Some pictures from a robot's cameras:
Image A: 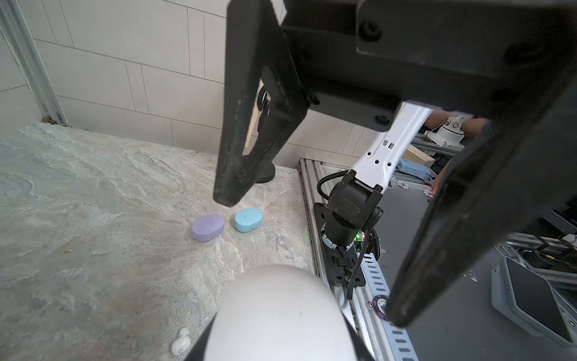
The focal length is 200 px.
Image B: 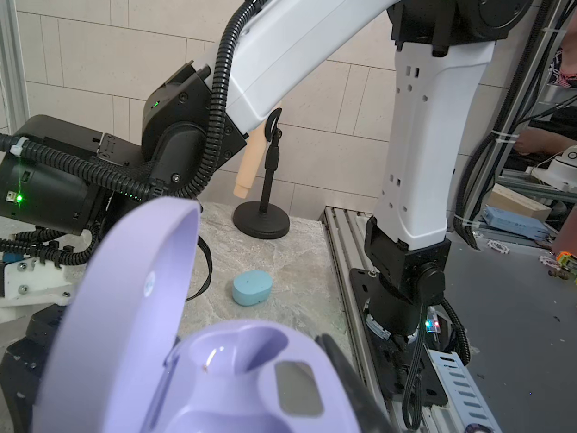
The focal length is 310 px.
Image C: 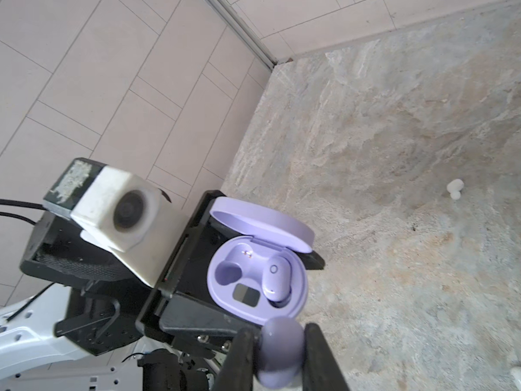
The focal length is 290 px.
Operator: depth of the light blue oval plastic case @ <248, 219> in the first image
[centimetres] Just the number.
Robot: 40.7
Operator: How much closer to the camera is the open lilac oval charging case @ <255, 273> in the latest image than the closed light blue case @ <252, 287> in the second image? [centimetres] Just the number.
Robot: 27.0
